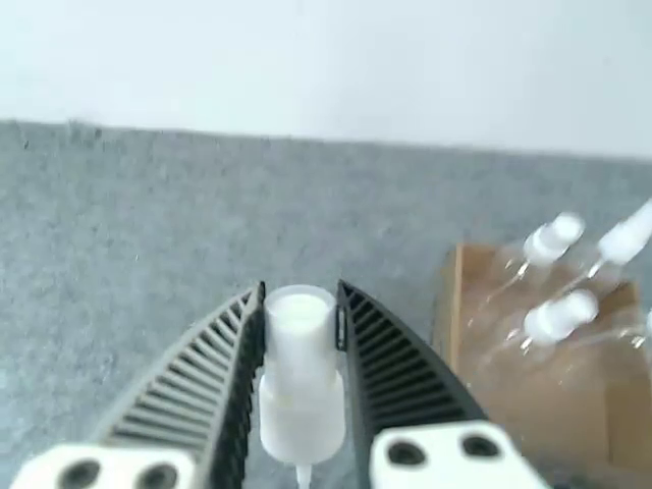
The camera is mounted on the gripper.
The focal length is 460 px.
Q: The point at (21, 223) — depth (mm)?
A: The point at (21, 223) sits about 470 mm away.
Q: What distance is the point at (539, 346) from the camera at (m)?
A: 0.320 m, roughly.
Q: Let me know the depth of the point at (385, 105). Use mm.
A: That's 574 mm.
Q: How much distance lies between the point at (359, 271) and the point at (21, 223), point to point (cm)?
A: Roughly 34.7 cm in a straight line.
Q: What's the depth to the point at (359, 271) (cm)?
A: It's 46.7 cm away.
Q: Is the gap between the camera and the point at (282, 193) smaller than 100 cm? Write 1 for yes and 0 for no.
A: 1
